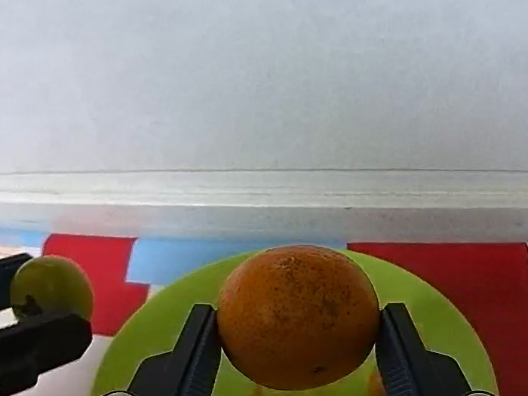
What would you say the width of the orange at <297, 312> is? A rough figure will do.
Answer: 4 cm
Let me know the depth of the orange at <297, 312>. A rough figure will do.
Answer: 10 cm
